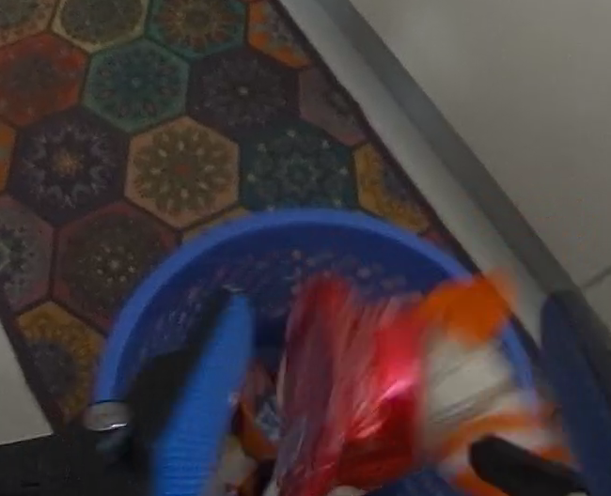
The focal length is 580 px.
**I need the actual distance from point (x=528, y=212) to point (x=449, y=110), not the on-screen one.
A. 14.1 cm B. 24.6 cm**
A

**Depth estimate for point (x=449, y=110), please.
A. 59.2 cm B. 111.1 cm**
A

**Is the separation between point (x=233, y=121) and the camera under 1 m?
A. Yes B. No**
A

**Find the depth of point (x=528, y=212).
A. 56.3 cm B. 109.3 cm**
A

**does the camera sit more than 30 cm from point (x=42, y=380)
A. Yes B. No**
A

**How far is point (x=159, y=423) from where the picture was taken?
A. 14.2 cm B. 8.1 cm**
B

